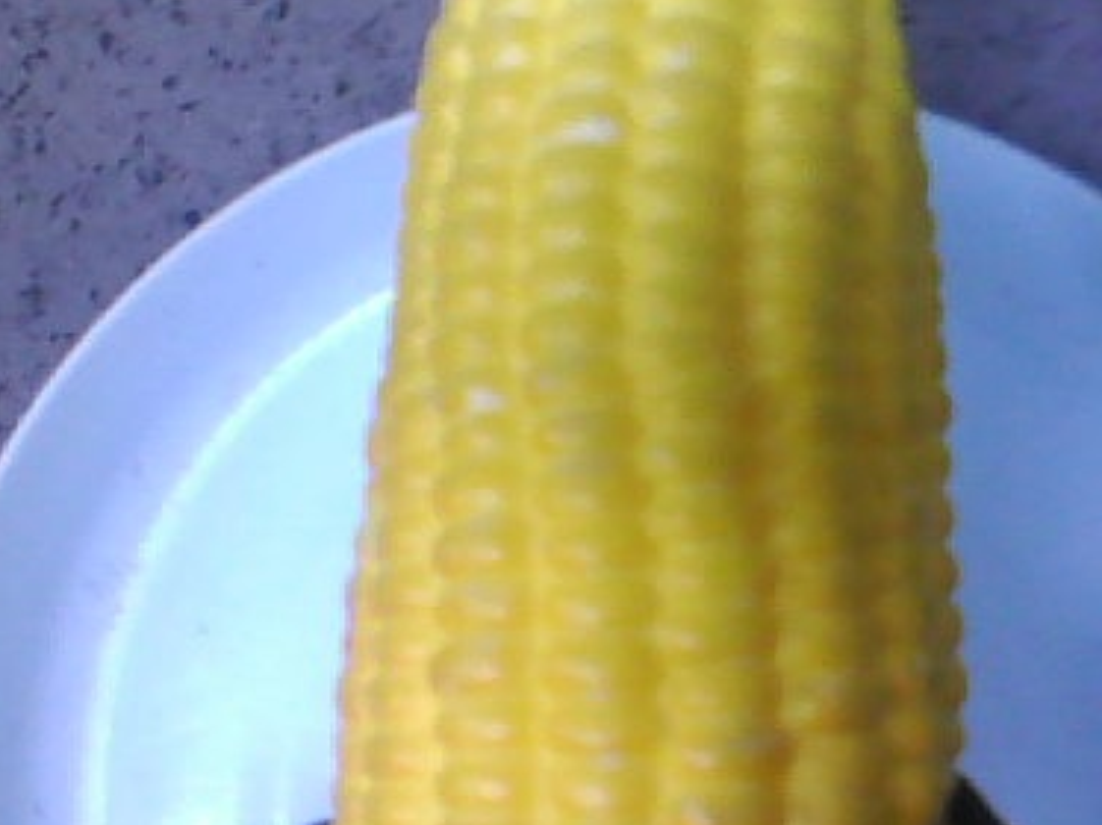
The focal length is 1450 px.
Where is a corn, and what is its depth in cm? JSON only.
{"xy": [649, 699], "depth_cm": 8.6}
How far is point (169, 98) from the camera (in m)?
0.21
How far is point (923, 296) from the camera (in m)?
0.10
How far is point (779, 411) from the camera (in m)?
0.09
